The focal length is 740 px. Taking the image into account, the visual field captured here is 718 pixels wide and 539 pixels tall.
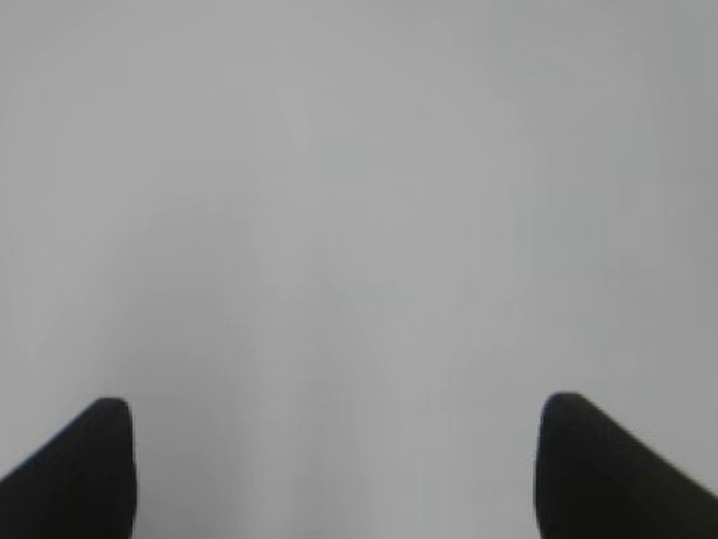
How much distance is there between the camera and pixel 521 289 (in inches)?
14.07

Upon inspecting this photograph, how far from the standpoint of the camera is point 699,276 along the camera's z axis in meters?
0.370

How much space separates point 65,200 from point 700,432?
311 millimetres

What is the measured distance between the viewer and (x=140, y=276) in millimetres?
344

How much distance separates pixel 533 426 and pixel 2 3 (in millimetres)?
402

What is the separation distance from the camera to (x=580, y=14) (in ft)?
1.615

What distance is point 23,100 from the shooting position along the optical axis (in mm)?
405

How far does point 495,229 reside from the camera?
378 millimetres

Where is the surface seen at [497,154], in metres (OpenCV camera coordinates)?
(0.076, -0.064, 0.410)

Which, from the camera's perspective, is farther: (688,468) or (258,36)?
(258,36)

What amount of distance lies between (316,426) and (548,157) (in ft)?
0.669

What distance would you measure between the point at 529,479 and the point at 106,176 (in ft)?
0.819

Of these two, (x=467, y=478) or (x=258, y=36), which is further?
(x=258, y=36)

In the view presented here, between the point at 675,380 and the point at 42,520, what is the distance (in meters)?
0.306

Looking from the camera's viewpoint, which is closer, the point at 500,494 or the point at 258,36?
the point at 500,494

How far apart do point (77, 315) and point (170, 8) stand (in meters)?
0.231

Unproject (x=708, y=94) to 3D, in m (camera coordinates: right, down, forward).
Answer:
(0.209, -0.106, 0.453)

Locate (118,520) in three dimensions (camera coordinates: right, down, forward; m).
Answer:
(-0.036, 0.037, 0.110)

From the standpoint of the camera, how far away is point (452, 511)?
0.962 feet

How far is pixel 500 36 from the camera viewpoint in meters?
0.472

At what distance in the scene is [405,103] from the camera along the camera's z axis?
428 mm
